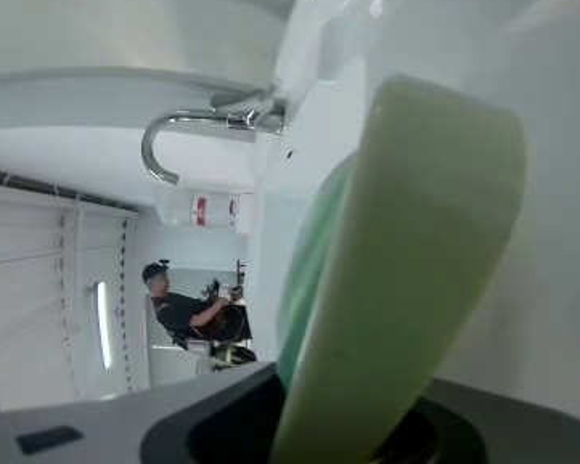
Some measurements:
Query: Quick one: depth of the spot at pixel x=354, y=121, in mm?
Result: The spot at pixel x=354, y=121 sits about 300 mm away.
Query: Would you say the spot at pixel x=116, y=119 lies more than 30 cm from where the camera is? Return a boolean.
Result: true
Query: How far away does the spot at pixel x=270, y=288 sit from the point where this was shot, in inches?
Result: About 29.1 in.
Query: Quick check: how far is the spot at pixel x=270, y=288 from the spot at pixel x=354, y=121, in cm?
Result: I'd say 56.3 cm.
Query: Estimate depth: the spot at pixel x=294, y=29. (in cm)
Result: Its depth is about 28.2 cm.
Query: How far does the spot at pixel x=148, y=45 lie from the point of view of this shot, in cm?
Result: Roughly 47.2 cm.
